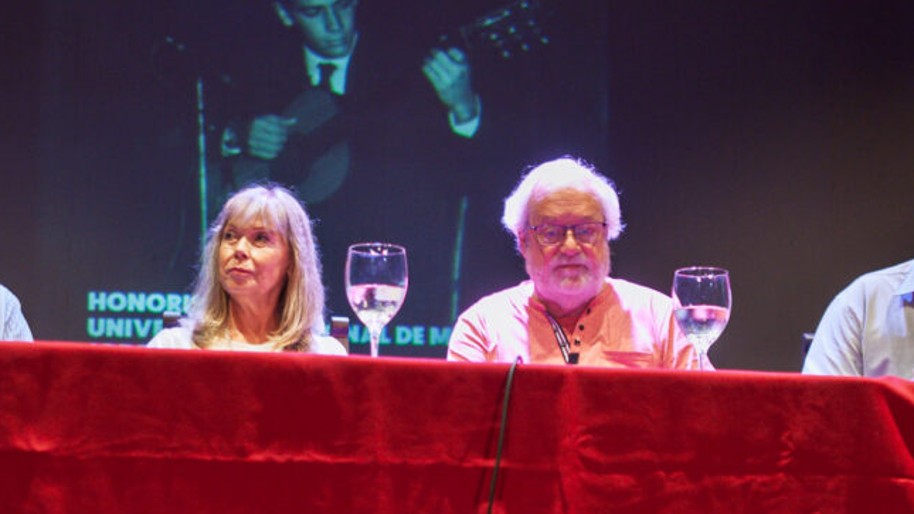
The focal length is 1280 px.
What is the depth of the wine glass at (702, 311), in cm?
188.3
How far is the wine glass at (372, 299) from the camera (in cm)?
188.0
